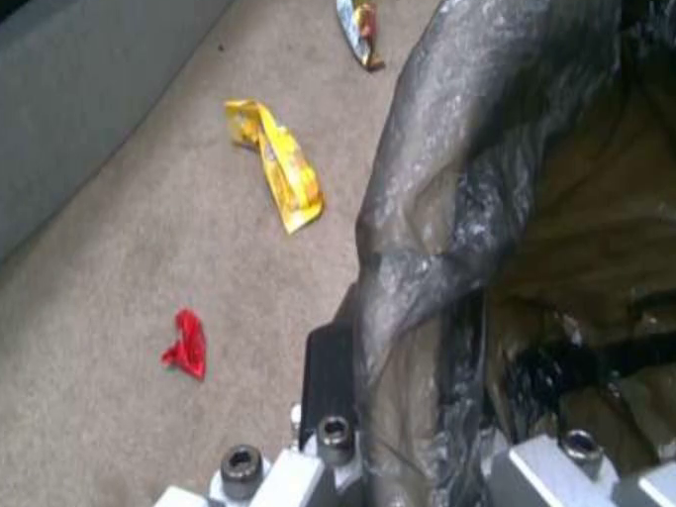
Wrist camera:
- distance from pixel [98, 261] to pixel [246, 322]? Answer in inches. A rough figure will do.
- 8 inches
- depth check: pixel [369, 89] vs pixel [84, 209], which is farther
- pixel [369, 89]
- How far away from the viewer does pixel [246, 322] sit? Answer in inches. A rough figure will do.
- 23 inches
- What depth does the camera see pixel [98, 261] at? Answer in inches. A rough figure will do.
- 24 inches
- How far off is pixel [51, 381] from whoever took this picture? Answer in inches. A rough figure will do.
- 21 inches
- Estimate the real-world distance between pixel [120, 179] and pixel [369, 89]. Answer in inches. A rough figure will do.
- 17 inches
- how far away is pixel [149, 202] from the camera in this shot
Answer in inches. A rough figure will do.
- 27 inches
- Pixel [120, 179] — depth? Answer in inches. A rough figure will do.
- 27 inches
